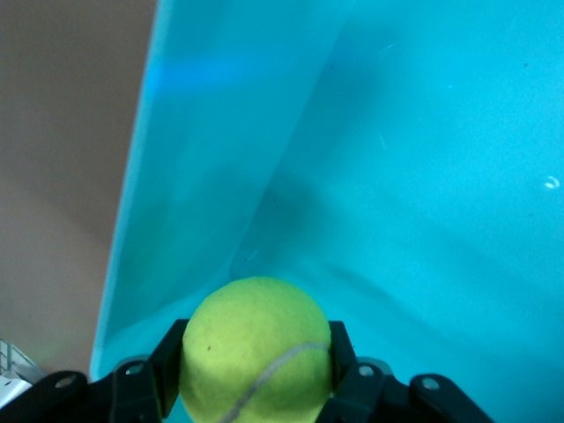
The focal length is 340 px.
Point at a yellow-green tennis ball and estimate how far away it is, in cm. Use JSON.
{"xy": [256, 361], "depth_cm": 11.3}
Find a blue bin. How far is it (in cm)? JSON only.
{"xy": [361, 152], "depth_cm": 16.9}
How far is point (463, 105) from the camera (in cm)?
14.4
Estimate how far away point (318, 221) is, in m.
0.193
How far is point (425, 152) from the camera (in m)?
0.158
